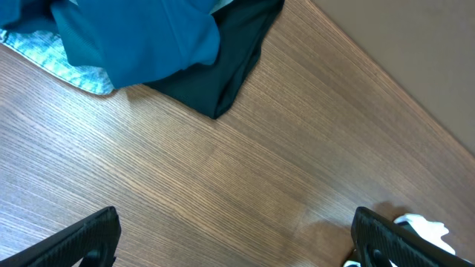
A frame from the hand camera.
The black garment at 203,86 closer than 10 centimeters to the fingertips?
Nope.

